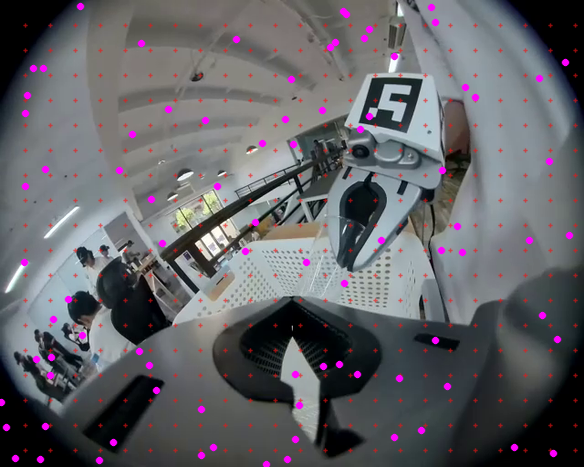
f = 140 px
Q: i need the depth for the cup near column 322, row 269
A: From the viewpoint of this photo, the cup near column 322, row 269 is 14.9 cm away.
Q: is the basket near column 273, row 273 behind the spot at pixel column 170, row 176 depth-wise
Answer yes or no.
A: No
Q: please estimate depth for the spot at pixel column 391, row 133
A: The camera sees the spot at pixel column 391, row 133 at a depth of 8.8 cm.
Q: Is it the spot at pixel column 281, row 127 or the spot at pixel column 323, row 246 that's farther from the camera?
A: Of the spot at pixel column 281, row 127 and the spot at pixel column 323, row 246, the more distant from the viewpoint is the spot at pixel column 281, row 127.
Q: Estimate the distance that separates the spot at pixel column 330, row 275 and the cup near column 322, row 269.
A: distance from the spot at pixel column 330, row 275 to the cup near column 322, row 269 is roughly 1.1 cm
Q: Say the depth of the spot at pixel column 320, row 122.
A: From the lens, the spot at pixel column 320, row 122 is about 442.7 cm away.
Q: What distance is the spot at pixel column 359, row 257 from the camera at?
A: The camera sees the spot at pixel column 359, row 257 at a depth of 12.6 cm.
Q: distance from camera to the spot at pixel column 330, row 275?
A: The z-distance from the camera to the spot at pixel column 330, row 275 is 14.8 cm.
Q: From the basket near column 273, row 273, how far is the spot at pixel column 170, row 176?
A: The Euclidean distance from the basket near column 273, row 273 to the spot at pixel column 170, row 176 measures 664.9 cm.
